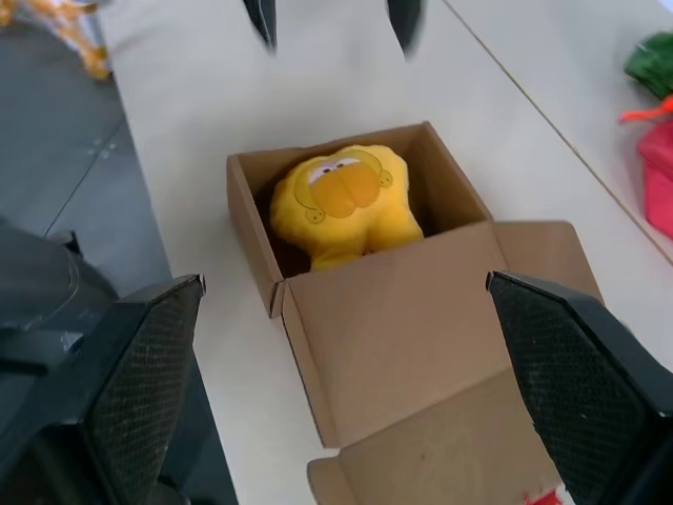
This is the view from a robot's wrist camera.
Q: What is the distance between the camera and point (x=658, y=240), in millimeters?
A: 378 millimeters
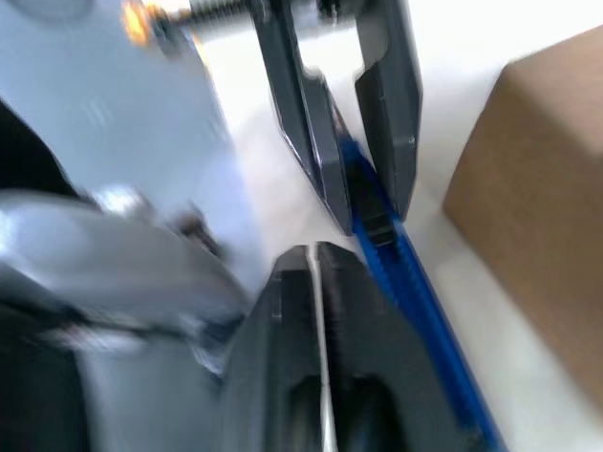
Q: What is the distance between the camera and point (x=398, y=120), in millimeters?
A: 112 millimeters
